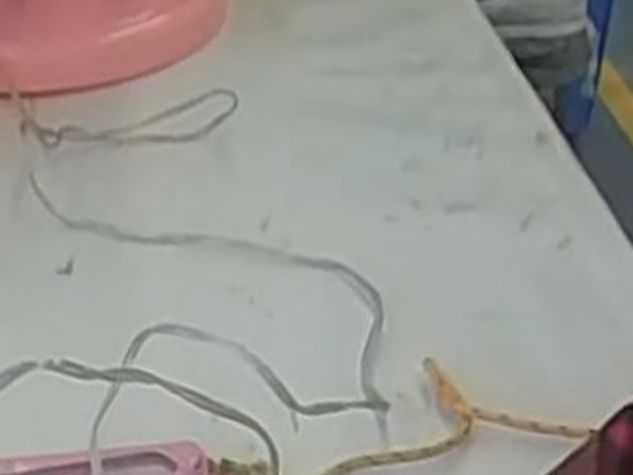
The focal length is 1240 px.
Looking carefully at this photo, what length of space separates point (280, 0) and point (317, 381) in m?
0.30

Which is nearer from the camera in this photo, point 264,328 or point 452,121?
point 264,328

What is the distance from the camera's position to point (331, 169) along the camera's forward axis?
0.51 meters

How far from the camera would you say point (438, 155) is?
1.702 feet

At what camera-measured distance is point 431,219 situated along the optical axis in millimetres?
485

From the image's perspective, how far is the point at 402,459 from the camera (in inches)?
14.51

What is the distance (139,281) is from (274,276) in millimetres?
51

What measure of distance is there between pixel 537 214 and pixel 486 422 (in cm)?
11.9

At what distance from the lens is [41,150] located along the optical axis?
1.729 ft

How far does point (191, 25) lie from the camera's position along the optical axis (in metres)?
0.61

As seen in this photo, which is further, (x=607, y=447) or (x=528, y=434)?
(x=528, y=434)

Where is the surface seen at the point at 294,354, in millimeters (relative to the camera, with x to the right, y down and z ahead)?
(-8, 40, 422)

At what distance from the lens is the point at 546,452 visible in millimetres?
379

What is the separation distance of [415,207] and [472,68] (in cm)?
11.8

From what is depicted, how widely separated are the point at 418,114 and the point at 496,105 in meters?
0.04

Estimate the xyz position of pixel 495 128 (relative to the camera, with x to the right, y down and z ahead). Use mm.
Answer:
(76, -47, 541)

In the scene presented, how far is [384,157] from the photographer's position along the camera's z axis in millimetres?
513

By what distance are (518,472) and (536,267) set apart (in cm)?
10.9

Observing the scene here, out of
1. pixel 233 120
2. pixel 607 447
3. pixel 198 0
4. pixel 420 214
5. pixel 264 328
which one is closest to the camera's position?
pixel 607 447

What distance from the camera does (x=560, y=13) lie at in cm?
149.5

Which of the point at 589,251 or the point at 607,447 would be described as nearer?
the point at 607,447

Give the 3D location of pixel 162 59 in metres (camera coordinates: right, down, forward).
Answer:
(-0.076, -0.088, 0.609)

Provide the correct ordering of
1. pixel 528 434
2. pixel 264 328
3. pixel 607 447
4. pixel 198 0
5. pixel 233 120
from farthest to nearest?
pixel 198 0 → pixel 233 120 → pixel 264 328 → pixel 528 434 → pixel 607 447
